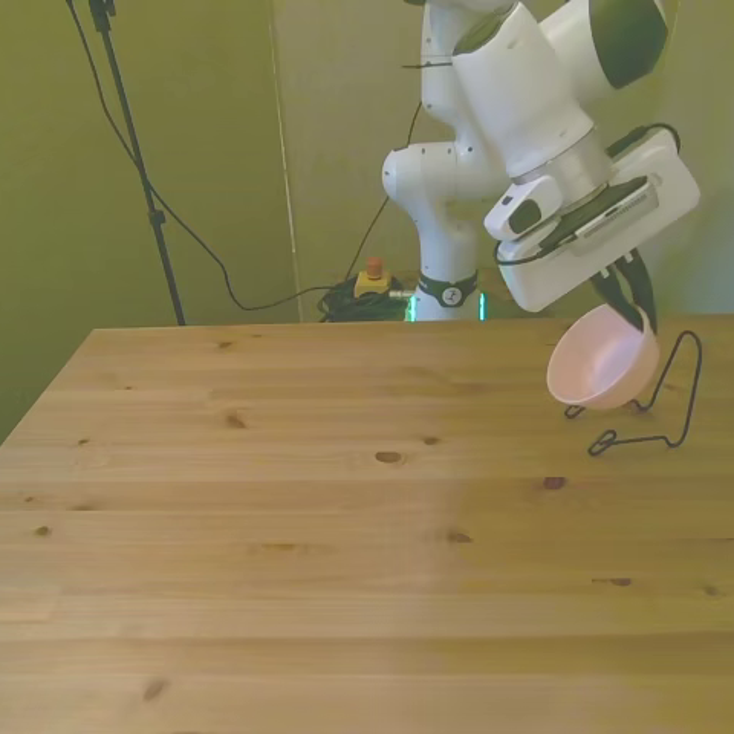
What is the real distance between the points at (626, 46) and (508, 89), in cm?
12.4
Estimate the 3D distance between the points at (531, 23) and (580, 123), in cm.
9.3
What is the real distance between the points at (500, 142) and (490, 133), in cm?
1.3
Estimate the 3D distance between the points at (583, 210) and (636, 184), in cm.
6.1
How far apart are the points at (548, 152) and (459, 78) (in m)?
0.104
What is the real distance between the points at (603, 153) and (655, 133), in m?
0.069
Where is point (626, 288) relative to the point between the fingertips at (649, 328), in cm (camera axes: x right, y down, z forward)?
-3.6, -3.9, -2.7
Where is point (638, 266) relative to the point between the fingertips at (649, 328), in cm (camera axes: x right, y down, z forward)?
-2.7, -5.9, -3.4
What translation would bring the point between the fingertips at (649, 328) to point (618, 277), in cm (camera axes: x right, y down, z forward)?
-4.6, -4.9, -3.1
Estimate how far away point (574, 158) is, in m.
0.537
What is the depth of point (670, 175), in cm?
57.1
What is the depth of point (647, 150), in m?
0.564
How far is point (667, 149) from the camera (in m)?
0.564
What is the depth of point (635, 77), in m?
0.574
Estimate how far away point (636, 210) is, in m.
0.580
